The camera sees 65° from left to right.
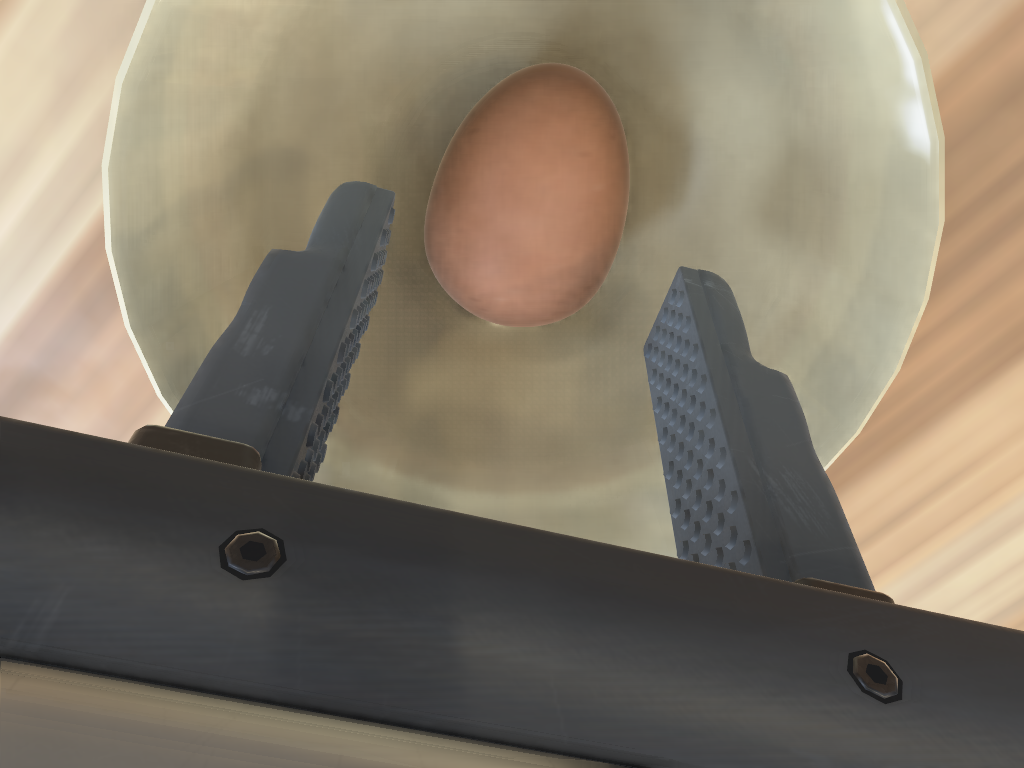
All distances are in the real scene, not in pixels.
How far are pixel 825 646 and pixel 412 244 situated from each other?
0.505ft

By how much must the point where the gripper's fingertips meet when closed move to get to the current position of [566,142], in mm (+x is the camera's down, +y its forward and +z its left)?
(-26, 4, -8)

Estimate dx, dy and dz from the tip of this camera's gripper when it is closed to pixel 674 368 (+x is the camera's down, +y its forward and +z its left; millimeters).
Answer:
(18, -16, -25)

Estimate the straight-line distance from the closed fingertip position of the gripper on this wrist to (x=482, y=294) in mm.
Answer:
17

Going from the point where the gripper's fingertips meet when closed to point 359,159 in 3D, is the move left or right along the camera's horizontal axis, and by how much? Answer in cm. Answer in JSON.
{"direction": "left", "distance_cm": 3.8}

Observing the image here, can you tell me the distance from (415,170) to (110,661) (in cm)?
15.8

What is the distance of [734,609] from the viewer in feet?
0.220

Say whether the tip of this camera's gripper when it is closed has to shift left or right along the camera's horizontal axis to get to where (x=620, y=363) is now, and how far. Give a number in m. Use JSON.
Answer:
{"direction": "right", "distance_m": 0.025}

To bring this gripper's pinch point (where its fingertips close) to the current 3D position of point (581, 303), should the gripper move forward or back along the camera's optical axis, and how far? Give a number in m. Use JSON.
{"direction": "forward", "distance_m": 0.022}

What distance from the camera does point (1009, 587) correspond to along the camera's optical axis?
25.3 centimetres

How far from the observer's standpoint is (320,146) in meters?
0.178

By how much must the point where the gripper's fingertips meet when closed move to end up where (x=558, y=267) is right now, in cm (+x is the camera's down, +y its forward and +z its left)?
(-0.3, 1.0, -0.7)

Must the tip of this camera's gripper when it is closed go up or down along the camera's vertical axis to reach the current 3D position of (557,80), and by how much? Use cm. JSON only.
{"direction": "up", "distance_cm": 3.9}

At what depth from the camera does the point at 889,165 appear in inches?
5.57

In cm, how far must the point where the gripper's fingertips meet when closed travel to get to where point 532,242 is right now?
0.9

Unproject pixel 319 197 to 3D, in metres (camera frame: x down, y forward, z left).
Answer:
(-0.043, 0.184, 0.044)

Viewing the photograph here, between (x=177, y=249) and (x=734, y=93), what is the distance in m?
0.118

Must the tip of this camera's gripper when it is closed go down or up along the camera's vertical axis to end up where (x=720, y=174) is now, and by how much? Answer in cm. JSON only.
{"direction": "up", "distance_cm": 2.7}

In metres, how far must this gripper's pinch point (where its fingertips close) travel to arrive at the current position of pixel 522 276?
0.009

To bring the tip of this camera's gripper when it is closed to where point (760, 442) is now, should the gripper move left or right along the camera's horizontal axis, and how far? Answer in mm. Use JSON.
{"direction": "right", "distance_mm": 31}
